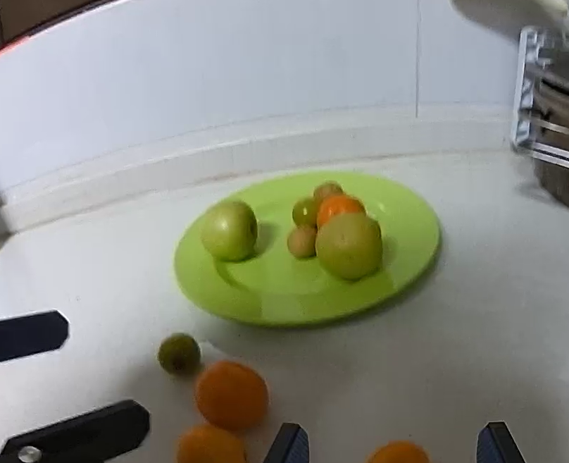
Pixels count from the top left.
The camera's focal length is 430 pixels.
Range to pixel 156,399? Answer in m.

0.262 m

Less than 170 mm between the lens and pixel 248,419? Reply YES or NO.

NO

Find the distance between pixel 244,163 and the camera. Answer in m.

0.531 m

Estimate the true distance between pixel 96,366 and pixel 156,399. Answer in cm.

7.1 cm

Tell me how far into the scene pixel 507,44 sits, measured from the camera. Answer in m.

0.450 m

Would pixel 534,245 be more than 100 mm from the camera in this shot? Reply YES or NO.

YES

